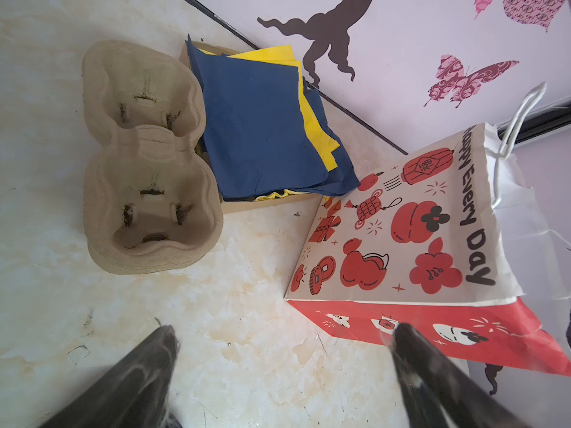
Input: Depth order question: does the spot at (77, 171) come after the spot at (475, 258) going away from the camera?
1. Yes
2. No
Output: 1
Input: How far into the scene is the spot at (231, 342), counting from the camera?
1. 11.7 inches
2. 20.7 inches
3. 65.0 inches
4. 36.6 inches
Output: 1
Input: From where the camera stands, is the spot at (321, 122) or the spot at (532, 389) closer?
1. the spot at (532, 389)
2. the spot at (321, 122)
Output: 2
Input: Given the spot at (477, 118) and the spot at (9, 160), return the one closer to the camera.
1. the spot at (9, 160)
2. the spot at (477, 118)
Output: 1
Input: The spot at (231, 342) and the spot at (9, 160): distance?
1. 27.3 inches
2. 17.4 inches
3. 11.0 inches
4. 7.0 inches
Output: 3
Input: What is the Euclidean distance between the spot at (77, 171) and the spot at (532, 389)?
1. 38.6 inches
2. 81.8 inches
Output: 1
